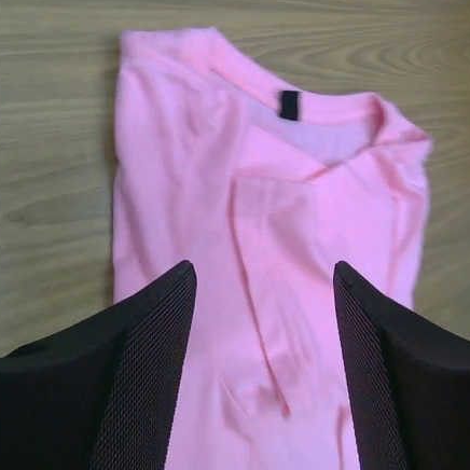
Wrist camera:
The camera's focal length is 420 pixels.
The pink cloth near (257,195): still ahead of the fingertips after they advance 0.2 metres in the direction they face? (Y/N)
N.
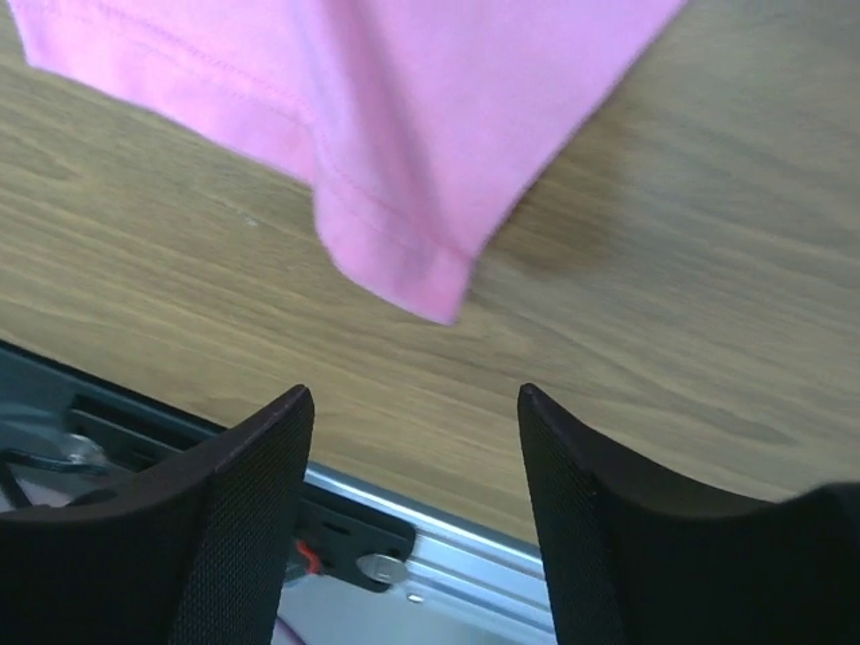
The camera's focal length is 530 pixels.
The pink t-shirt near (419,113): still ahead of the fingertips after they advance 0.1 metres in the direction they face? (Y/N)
N.
